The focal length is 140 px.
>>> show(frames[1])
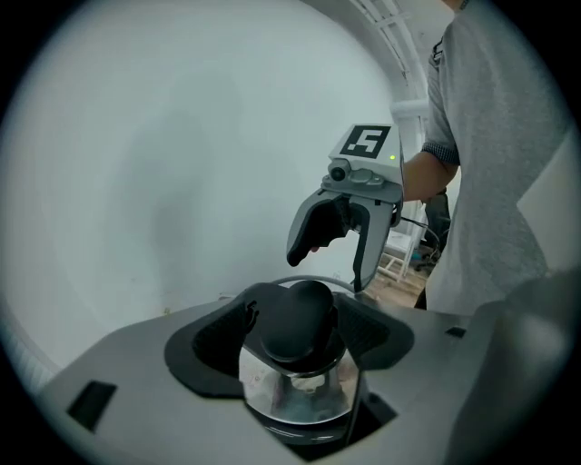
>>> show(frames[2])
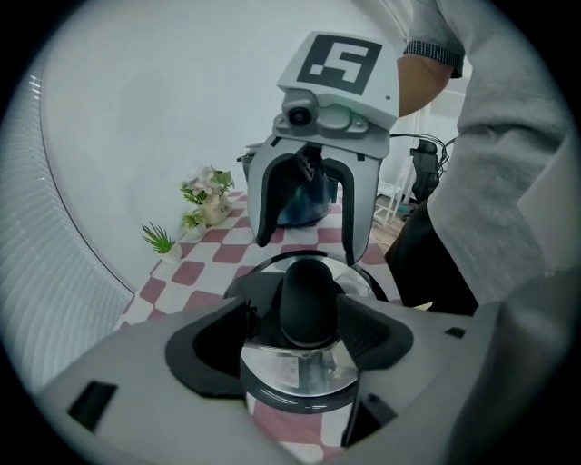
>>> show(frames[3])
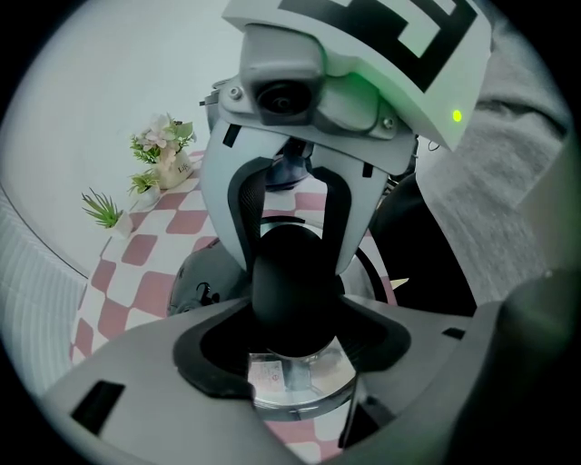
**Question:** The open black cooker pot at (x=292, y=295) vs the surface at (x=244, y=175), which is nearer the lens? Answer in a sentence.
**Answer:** The surface at (x=244, y=175) is nearer the lens.

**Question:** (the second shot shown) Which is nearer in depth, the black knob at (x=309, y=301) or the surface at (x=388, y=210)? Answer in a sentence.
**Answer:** The nearer one is the black knob at (x=309, y=301).

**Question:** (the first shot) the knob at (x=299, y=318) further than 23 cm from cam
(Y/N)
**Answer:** N

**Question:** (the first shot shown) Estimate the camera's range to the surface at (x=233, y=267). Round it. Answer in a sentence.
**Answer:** It's roughly 51 cm from the lens.

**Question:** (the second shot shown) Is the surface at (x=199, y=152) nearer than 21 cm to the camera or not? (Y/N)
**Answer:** N

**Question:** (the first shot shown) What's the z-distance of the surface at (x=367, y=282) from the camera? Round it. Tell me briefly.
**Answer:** Depth: 10 cm.

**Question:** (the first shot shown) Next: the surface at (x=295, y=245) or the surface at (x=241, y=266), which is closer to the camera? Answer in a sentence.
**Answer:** The surface at (x=295, y=245) is the nearer one.

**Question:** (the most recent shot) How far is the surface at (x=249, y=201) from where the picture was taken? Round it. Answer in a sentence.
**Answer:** It's 9 cm away.

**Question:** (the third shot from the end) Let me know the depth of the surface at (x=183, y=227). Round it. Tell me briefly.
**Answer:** Depth: 37 cm.

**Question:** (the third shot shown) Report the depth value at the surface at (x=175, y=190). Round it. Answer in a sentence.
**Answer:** The surface at (x=175, y=190) sits about 29 cm away.

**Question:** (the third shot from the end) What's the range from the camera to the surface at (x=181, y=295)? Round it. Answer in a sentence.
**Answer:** That's 40 cm.

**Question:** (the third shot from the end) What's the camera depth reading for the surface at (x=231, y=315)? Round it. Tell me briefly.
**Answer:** Roughly 6 cm.

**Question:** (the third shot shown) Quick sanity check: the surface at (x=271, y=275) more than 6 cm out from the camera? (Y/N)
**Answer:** Y

